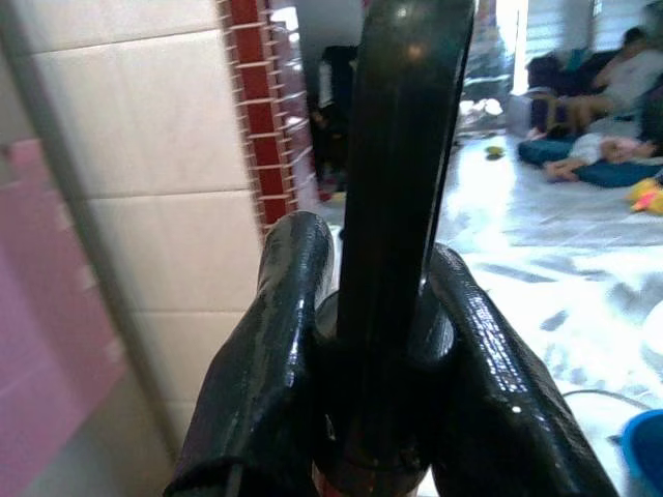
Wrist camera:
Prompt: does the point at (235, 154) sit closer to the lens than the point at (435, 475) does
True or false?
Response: false

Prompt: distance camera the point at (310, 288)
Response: approximately 2.8 inches

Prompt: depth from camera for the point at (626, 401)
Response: approximately 42.7 inches

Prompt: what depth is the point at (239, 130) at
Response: approximately 24.0 inches

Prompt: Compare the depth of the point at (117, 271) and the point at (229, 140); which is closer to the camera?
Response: the point at (229, 140)

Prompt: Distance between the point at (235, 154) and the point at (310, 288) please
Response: approximately 23.4 inches

